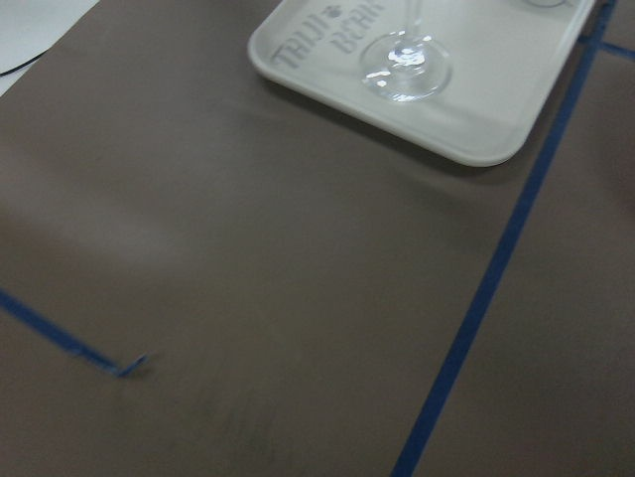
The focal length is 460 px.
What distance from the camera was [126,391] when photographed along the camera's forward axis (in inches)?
10.83

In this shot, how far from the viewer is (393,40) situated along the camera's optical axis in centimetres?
37.5

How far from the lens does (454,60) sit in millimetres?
366

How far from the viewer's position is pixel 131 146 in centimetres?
35.0

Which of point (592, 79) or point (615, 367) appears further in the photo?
point (592, 79)

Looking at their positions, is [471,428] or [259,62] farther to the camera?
[259,62]

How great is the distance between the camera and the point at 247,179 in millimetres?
332

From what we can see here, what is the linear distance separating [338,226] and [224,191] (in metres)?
0.086

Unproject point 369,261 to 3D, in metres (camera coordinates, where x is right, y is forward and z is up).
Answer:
(0.034, 0.301, -0.013)

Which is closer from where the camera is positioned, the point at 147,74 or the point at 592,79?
the point at 592,79

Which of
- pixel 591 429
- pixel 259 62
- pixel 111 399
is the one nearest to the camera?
pixel 591 429

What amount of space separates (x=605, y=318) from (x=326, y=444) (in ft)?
0.595

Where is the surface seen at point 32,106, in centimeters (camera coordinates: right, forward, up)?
(-23.1, 37.2, 10.9)

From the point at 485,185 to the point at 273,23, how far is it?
220 mm

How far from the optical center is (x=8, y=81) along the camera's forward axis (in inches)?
15.21

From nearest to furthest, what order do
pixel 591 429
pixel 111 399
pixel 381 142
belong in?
1. pixel 591 429
2. pixel 111 399
3. pixel 381 142

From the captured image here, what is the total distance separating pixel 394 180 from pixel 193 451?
213mm

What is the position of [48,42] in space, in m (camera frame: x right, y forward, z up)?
(-0.237, 0.404, 0.175)

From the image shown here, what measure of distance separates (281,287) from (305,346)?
41 millimetres

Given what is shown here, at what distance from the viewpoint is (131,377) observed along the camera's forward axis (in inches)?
10.96

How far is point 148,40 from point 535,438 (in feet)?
1.350

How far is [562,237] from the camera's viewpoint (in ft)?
0.980

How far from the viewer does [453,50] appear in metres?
0.370
